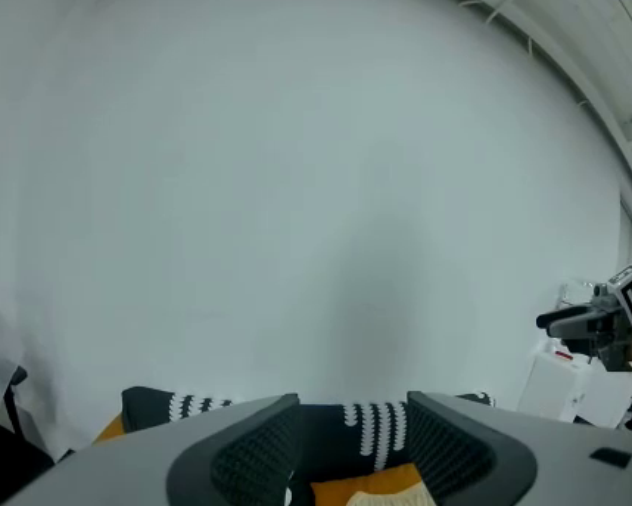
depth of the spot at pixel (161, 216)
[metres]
It's about 0.659 metres away.
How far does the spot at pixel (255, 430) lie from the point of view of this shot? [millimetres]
The depth is 62 millimetres.
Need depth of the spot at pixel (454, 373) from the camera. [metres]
It's about 0.750 metres away.
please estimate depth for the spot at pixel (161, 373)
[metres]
0.644 metres from the camera.
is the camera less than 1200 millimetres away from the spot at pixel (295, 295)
Yes
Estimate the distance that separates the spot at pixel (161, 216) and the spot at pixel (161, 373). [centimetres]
52.6 centimetres or so.
